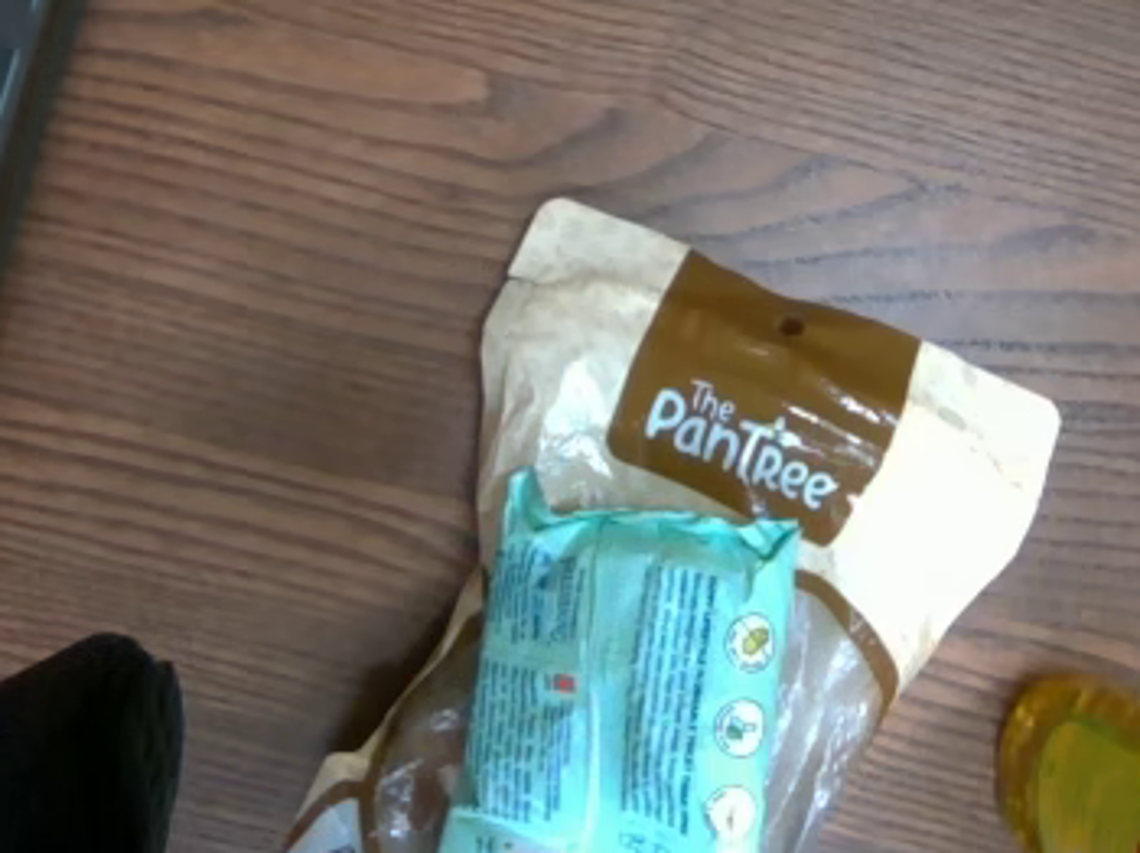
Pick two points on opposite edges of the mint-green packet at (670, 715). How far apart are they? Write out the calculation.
Physical span ≈ 7.0 cm
Edge pixels: (478, 689), (775, 730)
Span in pixels = √((775 - 478)² + (730 - 689)²) = 300 px
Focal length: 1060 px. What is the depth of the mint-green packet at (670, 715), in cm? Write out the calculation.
Depth = focal length · physical span / span in pixels = 1060 · 7.0 / 300 = 24.7 cm
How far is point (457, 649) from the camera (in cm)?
26.6
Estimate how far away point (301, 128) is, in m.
0.305
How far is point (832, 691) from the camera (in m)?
0.266
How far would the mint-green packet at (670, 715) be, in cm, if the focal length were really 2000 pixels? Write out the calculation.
Depth = focal length · physical span / span in pixels = 2000 · 7.0 / 300 = 46.7 cm
